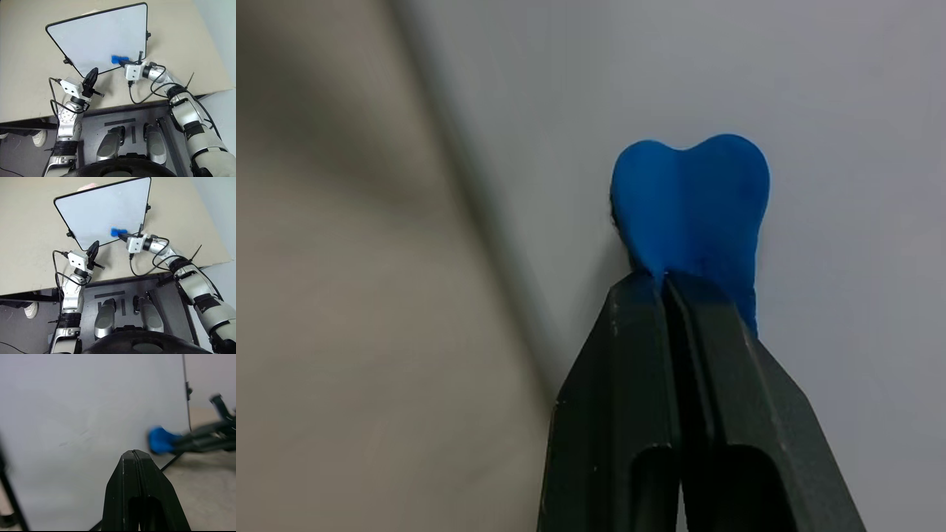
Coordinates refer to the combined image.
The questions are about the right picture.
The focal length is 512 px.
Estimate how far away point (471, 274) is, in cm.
14.2
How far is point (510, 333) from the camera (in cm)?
13.7
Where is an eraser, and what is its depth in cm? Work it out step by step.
Position in the image: (694, 203)
Edge pixels: (615, 222), (756, 235)
Size in pixels = √((756 - 615)² + (235 - 222)²) = 142 px
Real size ≈ 3.1 cm
Distance = focal length × real size / size in pixels = 512 × 3.1 / 142 = 11.2 cm
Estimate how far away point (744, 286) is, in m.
0.106
